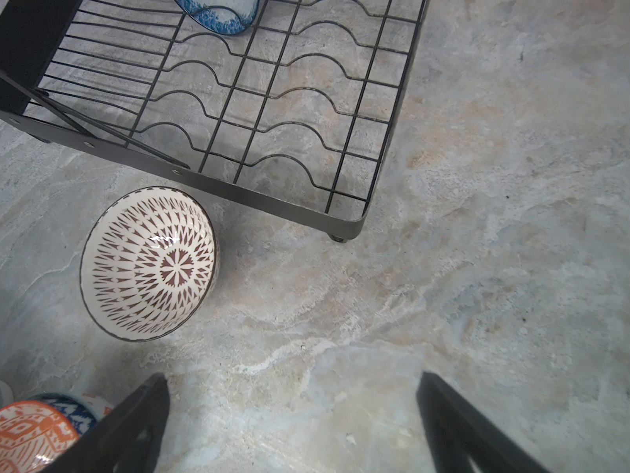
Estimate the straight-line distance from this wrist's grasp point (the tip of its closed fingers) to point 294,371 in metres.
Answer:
0.148

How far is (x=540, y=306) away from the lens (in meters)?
0.229

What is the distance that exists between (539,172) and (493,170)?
0.037 m

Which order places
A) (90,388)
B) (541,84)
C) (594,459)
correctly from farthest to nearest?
(541,84), (90,388), (594,459)

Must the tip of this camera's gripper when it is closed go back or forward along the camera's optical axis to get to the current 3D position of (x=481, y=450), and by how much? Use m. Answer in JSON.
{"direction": "back", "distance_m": 0.026}

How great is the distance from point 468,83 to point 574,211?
14.3 cm

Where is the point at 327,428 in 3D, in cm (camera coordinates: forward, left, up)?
(21.9, -0.9, -14.8)

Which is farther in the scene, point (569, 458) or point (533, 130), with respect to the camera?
point (533, 130)

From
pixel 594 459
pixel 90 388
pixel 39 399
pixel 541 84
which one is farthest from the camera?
pixel 541 84

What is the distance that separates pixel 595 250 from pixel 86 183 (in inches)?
19.45

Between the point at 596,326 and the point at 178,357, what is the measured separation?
0.348 metres

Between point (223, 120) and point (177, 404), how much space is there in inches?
10.20

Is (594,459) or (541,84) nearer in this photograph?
(594,459)

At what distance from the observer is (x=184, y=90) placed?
0.925 feet

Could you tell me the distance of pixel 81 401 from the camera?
18.1 cm

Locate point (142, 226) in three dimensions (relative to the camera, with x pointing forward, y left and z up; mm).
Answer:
(232, 160, 9)

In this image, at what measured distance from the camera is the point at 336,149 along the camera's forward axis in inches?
10.21

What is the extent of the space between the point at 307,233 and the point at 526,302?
190 millimetres

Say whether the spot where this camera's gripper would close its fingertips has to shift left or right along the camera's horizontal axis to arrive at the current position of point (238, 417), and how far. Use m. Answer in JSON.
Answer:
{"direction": "left", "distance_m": 0.058}

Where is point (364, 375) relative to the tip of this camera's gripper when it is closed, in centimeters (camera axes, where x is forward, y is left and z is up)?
(13.2, -4.9, -5.9)

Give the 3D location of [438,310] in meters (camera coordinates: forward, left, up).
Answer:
(0.233, -0.103, -0.059)

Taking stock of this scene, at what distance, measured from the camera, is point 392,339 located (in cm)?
23.0

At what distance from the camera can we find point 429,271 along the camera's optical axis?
239mm

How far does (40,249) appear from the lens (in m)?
0.267

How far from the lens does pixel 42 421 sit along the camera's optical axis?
196mm

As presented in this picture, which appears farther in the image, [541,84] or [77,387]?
[541,84]

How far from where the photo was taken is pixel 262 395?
0.226 metres
